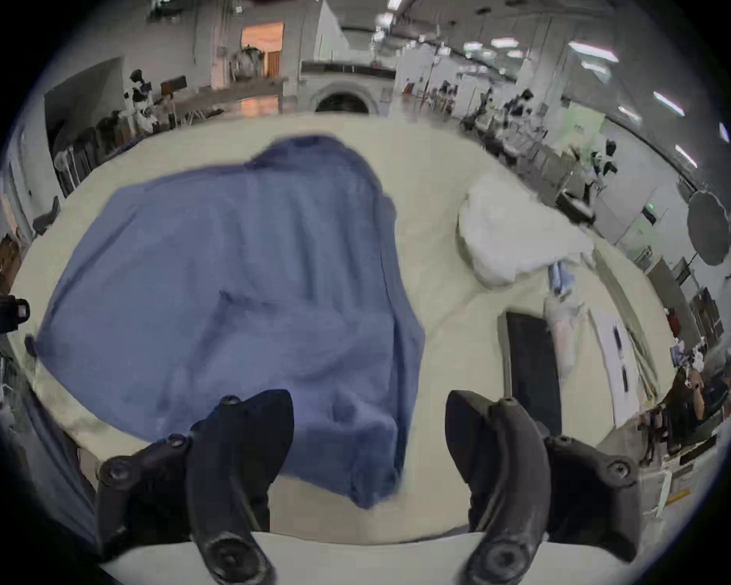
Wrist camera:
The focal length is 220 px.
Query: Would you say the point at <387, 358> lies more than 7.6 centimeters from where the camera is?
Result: yes
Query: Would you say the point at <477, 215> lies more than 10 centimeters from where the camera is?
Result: yes
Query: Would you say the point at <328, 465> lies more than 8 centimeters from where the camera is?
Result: yes
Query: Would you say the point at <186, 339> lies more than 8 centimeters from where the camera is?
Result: yes
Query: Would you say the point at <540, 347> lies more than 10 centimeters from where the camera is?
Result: yes
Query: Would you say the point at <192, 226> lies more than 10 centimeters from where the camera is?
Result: yes
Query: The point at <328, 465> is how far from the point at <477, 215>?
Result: about 36.4 centimeters
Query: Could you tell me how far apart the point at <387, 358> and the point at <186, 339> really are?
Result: about 19.2 centimeters
